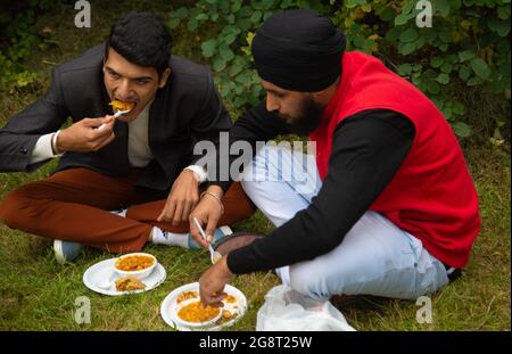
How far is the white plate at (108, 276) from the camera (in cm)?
276.6
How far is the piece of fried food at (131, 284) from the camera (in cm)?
266.3
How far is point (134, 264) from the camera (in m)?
2.758
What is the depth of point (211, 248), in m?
2.547
